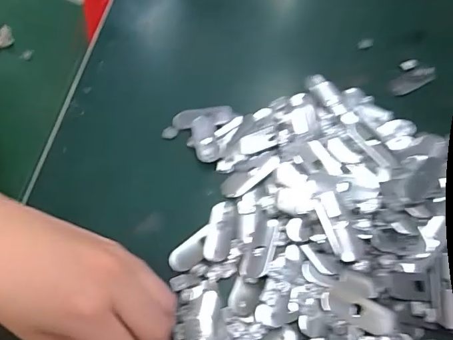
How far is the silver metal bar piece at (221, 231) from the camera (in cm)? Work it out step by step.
Edge pixels: (228, 200), (214, 262)
Real size ≈ 4.7 cm
Apparent size = √((228 − 214)² + (262 − 200)²) = 64 px
Focal length ≈ 430 px
Depth = focal length × real size / apparent size = 430 × 4.7 / 64 = 31.6 cm
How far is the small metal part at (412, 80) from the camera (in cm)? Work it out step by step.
Edge pixels: (390, 90), (435, 69)
Real size ≈ 4.7 cm
Apparent size = √((435 − 390)² + (90 − 69)²) = 50 px
Depth = focal length × real size / apparent size = 430 × 4.7 / 50 = 40.4 cm
